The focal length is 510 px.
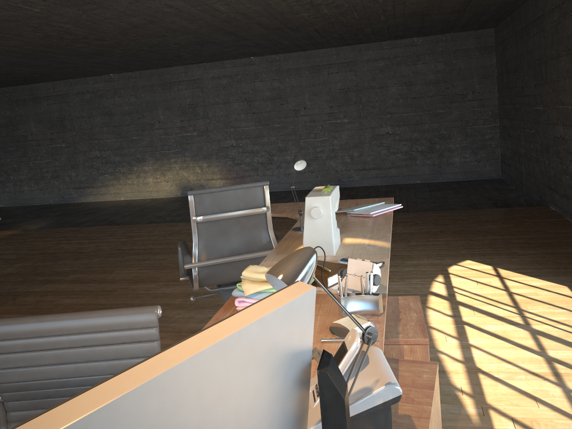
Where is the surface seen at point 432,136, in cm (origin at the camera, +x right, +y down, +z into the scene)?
(263, -140, 911)

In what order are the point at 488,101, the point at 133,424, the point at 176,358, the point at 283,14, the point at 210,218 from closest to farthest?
the point at 133,424 → the point at 176,358 → the point at 210,218 → the point at 283,14 → the point at 488,101

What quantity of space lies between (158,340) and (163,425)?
3.21 ft

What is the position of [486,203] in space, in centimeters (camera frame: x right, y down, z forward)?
(274, -16, 704)

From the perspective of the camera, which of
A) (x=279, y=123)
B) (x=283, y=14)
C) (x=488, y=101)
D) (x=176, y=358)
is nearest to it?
(x=176, y=358)

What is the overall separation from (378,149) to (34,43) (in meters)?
5.87

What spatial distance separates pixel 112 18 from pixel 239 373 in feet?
17.4

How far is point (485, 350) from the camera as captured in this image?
2.85 meters

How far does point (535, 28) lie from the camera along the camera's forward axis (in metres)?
6.00

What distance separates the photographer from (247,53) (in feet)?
29.1

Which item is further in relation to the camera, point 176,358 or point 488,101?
point 488,101

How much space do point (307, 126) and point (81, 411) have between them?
931cm

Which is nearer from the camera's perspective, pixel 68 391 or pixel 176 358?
pixel 176 358

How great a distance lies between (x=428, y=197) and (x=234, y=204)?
5.66 meters

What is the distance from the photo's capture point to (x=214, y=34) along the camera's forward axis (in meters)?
6.61

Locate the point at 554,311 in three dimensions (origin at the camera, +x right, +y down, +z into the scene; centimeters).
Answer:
(166, 60, 325)

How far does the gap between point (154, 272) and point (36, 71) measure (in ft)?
18.9

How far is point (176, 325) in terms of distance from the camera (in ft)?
11.8

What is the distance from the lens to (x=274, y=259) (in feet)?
7.45

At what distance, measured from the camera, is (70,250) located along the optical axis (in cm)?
613

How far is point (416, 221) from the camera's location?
5.98 m

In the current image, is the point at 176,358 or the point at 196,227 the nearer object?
the point at 176,358

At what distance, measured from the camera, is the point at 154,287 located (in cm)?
446
